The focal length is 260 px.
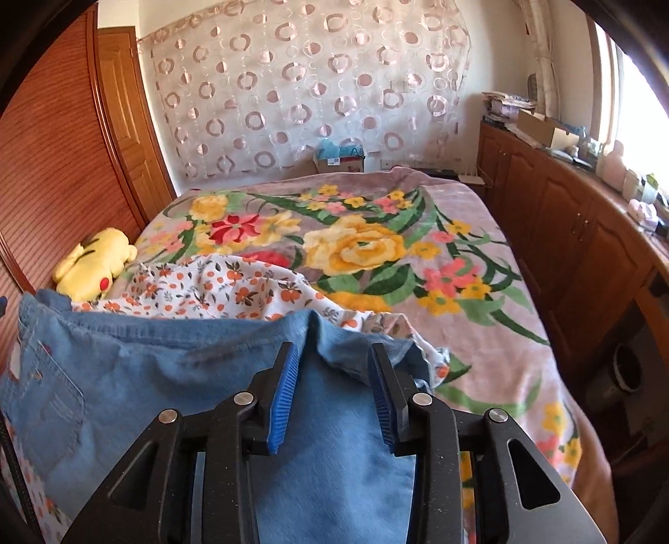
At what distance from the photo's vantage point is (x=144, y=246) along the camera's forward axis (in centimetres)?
80.5

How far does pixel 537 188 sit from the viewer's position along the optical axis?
2.995 feet

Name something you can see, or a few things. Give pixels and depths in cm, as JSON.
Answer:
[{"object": "bed", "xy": [481, 301], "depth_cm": 55.3}]

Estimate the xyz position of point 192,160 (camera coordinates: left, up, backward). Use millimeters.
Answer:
(1096, 989, -1643)

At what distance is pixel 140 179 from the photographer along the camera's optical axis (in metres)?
1.434

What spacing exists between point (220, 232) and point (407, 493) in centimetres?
94.8

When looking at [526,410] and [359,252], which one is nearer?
[526,410]

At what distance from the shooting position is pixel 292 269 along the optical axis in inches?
27.34

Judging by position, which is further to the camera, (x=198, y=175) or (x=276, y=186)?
(x=198, y=175)

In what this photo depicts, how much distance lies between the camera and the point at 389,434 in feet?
0.235

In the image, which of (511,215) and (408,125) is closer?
(511,215)

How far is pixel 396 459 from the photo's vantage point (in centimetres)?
13.1

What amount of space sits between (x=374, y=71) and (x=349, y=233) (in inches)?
49.60

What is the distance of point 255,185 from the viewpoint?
113.1 cm

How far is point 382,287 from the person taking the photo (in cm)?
61.8

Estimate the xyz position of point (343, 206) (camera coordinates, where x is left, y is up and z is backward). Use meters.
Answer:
(-0.040, 0.286, -0.896)

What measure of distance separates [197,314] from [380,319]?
16.07 inches

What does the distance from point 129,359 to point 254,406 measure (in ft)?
0.682
